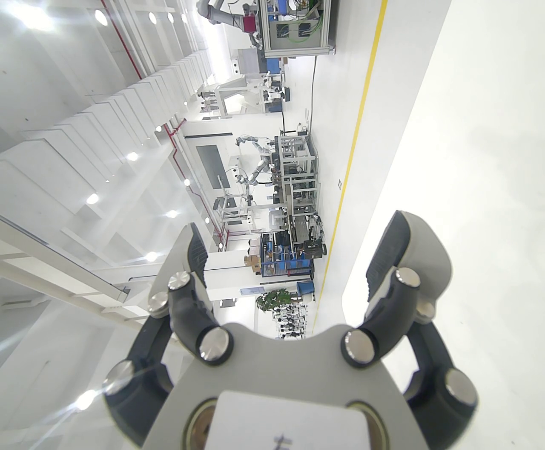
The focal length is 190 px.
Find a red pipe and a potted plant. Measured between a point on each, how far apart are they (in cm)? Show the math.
Red pipe: at (173, 132), depth ~ 565.5 cm
Potted plant: at (274, 298), depth ~ 618.7 cm
Gap across the image ~ 601.0 cm
Depth gap = 618.7 - 565.5 = 53.2 cm
Total distance = sqrt(gap across the image**2 + depth gap**2) = sqrt(601.0**2 + 53.2**2) = 603.4 cm
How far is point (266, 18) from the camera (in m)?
2.22
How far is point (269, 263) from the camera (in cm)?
575.6
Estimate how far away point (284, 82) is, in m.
6.30
